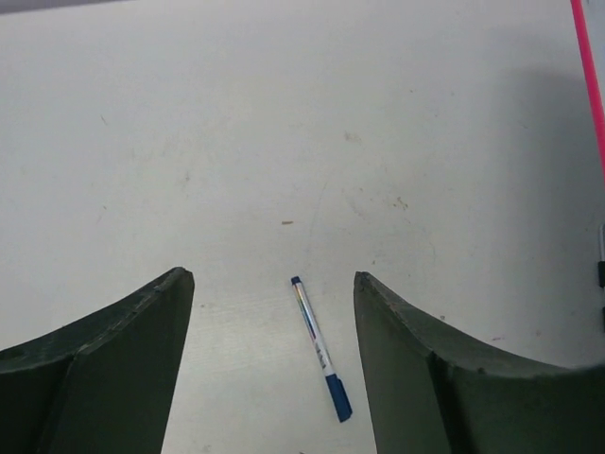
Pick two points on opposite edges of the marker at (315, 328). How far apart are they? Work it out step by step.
Real size ≈ 14.0 cm
Edges: (297, 277), (347, 419)
Apparent size = √((347 - 297)² + (419 - 277)²) = 151 px
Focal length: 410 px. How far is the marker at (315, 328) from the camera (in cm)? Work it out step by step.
Depth = focal length × real size / apparent size = 410 × 14.0 / 151 = 38.0 cm
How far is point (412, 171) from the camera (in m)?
0.463
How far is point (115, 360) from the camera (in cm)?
8.8
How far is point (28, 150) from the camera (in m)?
0.480
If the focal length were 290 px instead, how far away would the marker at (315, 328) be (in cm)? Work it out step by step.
Depth = focal length × real size / apparent size = 290 × 14.0 / 151 = 26.9 cm
